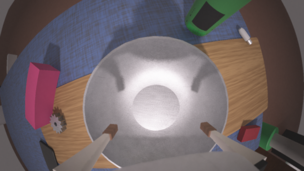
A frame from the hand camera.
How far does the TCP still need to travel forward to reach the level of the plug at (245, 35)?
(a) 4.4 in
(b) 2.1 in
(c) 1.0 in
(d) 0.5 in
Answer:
b
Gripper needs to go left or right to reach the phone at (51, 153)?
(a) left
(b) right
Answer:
a
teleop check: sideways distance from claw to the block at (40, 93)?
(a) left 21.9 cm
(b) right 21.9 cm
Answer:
a
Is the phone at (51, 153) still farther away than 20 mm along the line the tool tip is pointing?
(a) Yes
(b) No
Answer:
a
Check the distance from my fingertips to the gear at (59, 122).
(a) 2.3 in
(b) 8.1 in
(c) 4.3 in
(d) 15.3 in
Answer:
b
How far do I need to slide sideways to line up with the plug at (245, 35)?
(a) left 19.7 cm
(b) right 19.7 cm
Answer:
b
